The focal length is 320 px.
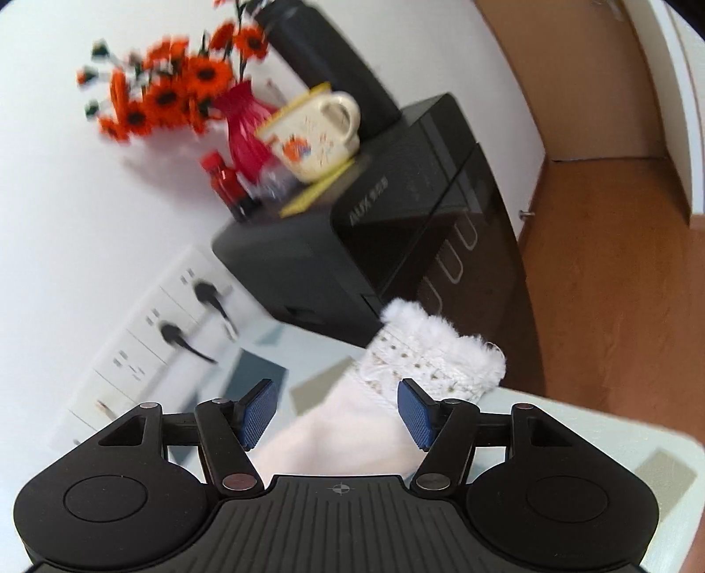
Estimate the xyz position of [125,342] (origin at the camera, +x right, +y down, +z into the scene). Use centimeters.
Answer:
(-32.1, 5.5, 43.0)

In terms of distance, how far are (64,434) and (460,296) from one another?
62.9 centimetres

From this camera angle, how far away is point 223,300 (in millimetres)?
528

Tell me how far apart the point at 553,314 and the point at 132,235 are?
1.225 metres

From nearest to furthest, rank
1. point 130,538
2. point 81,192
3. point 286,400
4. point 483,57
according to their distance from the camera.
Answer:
point 130,538 < point 286,400 < point 81,192 < point 483,57

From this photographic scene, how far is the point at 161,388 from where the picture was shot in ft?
1.528

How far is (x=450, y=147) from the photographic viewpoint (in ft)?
1.243

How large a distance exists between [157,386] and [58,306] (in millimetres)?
207

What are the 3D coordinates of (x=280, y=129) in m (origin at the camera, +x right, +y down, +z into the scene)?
(-0.056, -0.180, 0.299)

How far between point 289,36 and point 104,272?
0.418 m

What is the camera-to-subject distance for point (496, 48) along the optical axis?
1220 millimetres

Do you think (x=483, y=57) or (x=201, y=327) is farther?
(x=483, y=57)

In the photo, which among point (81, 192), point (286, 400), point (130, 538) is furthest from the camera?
point (81, 192)

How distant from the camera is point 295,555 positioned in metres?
0.038

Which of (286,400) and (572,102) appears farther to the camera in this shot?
(572,102)

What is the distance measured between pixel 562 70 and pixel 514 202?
2.910 ft

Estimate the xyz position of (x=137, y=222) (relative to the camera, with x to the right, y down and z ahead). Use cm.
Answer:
(-30.9, -13.0, 43.7)

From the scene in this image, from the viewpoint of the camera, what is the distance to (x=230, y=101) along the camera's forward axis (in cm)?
36.9

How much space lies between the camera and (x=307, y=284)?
1.102ft

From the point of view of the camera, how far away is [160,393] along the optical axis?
46.5cm

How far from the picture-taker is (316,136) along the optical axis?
307 millimetres

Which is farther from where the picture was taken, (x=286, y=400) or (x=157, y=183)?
(x=157, y=183)

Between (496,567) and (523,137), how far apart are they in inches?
73.10
